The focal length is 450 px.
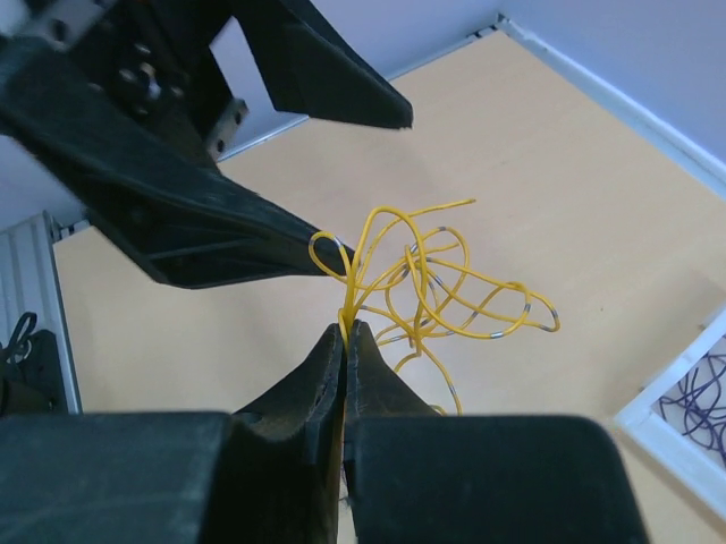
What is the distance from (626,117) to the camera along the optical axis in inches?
22.32

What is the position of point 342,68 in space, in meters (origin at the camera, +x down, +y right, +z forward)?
(-0.094, -0.011, 0.202)

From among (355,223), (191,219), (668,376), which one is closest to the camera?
(191,219)

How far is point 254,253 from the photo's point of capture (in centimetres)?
17.6

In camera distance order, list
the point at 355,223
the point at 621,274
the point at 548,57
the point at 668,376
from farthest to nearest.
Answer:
the point at 548,57, the point at 355,223, the point at 621,274, the point at 668,376

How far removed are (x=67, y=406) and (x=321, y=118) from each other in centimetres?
42.1

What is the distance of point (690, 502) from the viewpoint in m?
0.35

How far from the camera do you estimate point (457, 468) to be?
3.1cm

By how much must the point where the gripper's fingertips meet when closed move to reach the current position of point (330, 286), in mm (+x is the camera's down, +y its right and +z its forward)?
(-7, -33, 342)

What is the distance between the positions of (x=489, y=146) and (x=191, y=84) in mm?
447

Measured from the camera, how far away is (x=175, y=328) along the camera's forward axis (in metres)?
0.49

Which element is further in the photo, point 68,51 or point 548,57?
point 548,57

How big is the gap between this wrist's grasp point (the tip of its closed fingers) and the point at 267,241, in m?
0.05

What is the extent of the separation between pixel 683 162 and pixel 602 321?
0.24 meters

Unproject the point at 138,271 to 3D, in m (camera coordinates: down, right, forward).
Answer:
(-0.004, -0.272, 0.536)

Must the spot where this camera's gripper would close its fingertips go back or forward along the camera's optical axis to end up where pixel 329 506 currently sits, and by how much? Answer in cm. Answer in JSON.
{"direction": "back", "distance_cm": 8.3}

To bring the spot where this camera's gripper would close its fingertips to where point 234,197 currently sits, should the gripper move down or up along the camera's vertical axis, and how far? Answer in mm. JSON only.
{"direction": "up", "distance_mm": 45}

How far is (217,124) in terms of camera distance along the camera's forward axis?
206 millimetres

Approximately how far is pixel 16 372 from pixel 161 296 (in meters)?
0.17

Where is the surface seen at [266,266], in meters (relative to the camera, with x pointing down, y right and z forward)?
(-0.003, -0.041, 0.183)

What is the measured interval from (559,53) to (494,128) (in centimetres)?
18.8

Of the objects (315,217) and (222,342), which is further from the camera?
(315,217)

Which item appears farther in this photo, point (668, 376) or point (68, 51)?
point (668, 376)

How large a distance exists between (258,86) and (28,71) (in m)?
0.54

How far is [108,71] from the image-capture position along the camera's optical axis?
152 millimetres

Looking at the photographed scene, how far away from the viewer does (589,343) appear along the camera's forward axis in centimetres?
42.3

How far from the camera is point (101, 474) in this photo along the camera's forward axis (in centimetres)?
3.1
